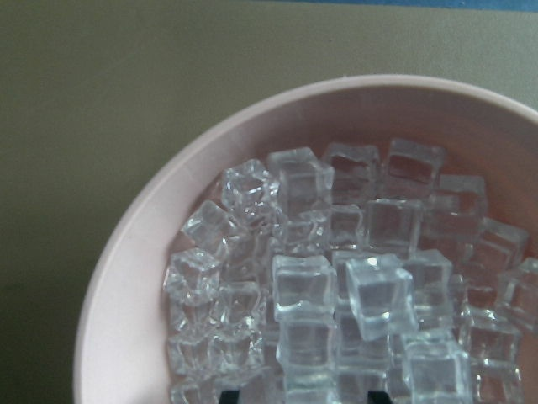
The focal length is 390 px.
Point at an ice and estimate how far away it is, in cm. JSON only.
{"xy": [305, 281], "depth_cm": 16.1}
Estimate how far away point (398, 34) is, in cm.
21.5
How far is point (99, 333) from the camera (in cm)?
13.2
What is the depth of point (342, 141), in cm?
16.8
